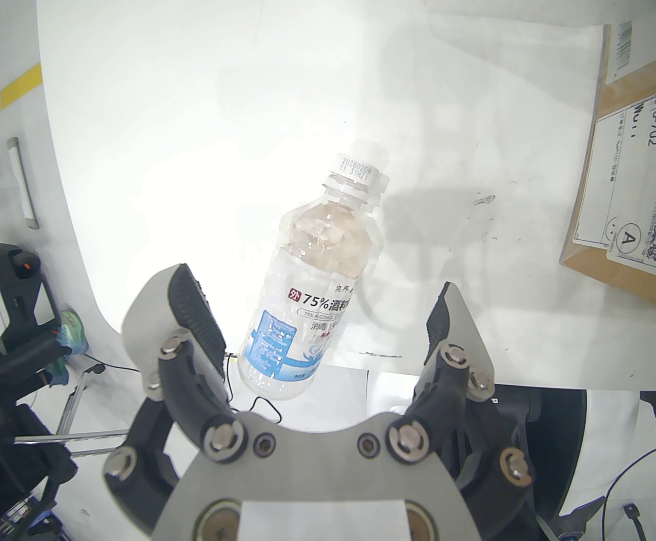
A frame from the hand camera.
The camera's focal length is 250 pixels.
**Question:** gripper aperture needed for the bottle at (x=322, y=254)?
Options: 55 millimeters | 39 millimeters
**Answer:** 55 millimeters

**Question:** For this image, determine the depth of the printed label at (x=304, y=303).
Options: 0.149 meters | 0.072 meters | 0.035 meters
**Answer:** 0.149 meters

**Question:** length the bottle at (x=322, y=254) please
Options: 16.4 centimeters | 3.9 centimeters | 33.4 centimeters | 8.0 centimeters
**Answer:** 16.4 centimeters

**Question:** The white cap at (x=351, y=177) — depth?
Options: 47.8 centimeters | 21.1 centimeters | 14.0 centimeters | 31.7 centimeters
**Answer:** 14.0 centimeters

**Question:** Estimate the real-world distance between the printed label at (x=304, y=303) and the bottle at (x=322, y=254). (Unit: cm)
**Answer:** 3.2 centimeters

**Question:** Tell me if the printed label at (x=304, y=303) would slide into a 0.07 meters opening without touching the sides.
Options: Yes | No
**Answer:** Yes

